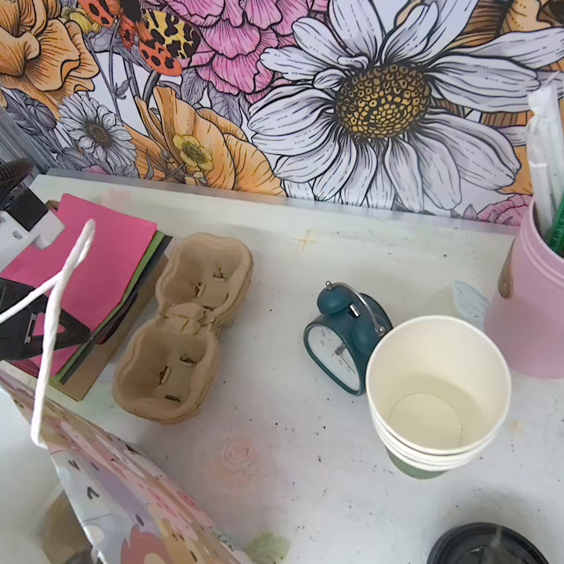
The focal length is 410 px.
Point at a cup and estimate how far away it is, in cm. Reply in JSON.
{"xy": [423, 350], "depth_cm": 29.0}
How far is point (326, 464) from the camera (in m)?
0.41
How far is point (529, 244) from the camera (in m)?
0.30
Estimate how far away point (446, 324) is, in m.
0.27
